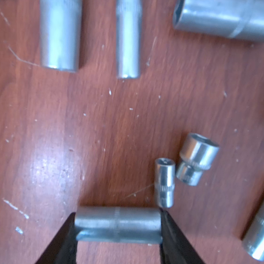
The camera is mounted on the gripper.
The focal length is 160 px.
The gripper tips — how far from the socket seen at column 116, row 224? 1.4 cm
